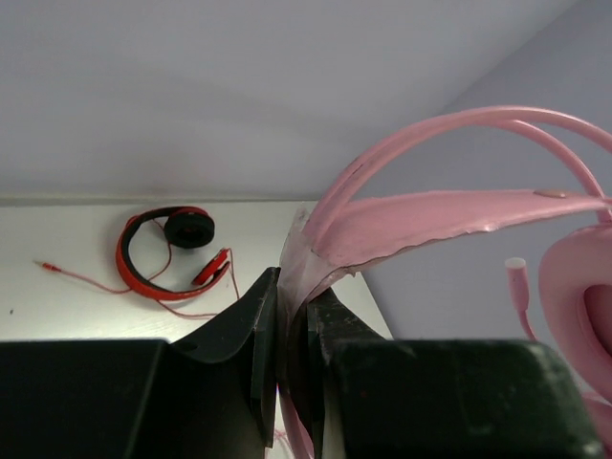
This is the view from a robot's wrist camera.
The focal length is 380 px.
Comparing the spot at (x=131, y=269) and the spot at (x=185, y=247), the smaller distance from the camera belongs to the spot at (x=131, y=269).
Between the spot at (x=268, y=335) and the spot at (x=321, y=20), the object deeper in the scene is the spot at (x=321, y=20).
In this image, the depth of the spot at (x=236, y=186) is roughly 83.6 cm.
